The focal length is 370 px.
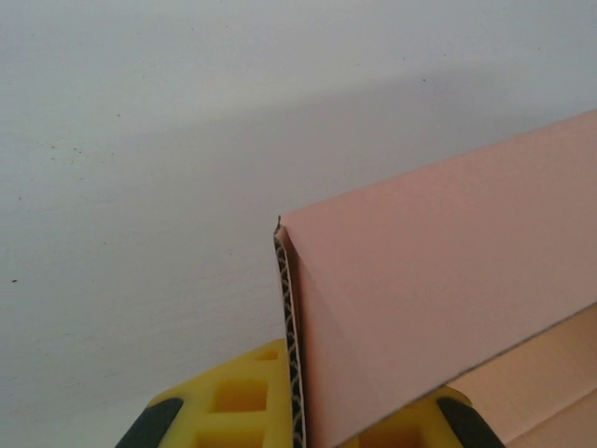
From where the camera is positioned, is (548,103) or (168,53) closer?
(168,53)

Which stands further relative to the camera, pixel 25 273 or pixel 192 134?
pixel 192 134

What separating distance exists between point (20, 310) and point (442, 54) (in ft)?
0.91

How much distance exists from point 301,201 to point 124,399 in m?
0.12

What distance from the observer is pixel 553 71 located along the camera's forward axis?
0.26 meters

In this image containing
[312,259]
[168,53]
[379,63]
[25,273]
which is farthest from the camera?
[379,63]

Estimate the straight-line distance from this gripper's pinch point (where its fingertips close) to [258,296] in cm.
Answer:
8.1

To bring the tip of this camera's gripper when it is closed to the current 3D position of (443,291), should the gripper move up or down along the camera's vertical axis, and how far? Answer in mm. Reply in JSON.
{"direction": "up", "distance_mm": 22}

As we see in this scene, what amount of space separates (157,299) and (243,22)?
16.9 cm

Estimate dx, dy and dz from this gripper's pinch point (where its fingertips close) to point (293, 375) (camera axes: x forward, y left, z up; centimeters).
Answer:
(-2.1, 0.2, 0.5)

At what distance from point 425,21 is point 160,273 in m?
0.24

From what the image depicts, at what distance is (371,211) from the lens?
79 millimetres

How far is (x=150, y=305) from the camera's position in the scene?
16.3 cm

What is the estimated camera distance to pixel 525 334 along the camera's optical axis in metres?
0.06

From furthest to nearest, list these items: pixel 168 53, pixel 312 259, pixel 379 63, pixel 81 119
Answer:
pixel 379 63 → pixel 168 53 → pixel 81 119 → pixel 312 259

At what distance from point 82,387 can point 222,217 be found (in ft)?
0.30

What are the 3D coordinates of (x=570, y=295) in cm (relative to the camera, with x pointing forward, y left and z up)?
(6.6, -5.0, -1.3)

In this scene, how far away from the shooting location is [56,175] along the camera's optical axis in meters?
0.17

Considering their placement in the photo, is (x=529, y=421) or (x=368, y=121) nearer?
(x=529, y=421)

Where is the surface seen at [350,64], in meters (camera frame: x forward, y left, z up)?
(0.226, -0.034, 0.099)

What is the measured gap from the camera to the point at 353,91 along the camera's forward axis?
8.65 inches

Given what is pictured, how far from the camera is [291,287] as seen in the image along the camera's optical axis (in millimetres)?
77

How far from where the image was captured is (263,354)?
8.2cm

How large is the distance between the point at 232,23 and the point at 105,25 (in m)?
0.07

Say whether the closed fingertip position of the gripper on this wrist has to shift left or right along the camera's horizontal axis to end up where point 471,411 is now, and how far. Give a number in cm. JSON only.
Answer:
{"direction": "right", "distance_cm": 2.7}

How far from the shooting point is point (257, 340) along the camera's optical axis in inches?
6.52

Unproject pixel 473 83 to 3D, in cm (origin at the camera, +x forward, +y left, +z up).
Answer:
(24.0, -11.7, 9.3)
